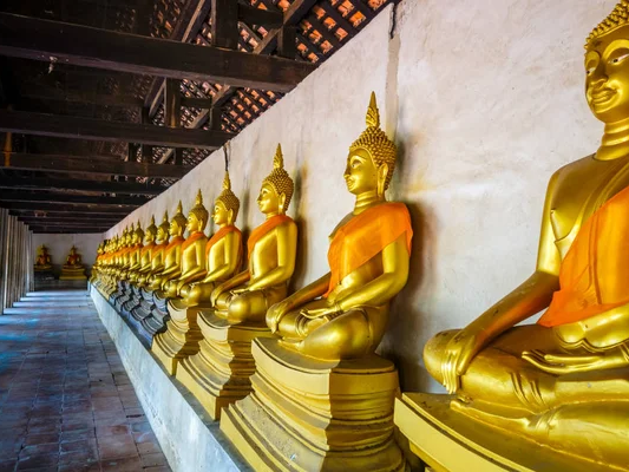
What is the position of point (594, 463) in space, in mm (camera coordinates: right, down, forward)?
(505, 410, 851)

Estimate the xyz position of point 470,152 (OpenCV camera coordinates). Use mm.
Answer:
(557, -298, 1691)

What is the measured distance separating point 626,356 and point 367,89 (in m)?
1.78

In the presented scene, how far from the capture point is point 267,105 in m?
5.63

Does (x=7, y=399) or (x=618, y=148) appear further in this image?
(x=7, y=399)

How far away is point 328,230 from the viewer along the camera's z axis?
261cm

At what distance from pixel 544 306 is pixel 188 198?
5732 millimetres

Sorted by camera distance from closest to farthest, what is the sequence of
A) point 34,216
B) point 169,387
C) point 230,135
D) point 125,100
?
point 169,387 < point 230,135 < point 125,100 < point 34,216

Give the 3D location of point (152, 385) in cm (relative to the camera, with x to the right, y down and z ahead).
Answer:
(-127, 117, 372)

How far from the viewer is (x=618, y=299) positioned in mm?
977

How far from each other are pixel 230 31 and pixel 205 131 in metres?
1.81

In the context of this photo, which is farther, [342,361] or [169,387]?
[169,387]

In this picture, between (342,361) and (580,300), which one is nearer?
(580,300)

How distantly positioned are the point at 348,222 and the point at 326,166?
822 mm

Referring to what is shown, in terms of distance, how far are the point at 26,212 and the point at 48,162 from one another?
9130 mm

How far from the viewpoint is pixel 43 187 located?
28.0 ft

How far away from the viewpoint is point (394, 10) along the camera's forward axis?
7.17ft

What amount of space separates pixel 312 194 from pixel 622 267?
1.99m

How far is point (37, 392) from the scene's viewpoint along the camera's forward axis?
14.3ft

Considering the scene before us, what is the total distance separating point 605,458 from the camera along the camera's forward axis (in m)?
0.82

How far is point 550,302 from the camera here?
117 centimetres

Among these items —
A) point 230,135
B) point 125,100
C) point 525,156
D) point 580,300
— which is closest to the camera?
point 580,300

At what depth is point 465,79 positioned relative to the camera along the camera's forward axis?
5.72 feet
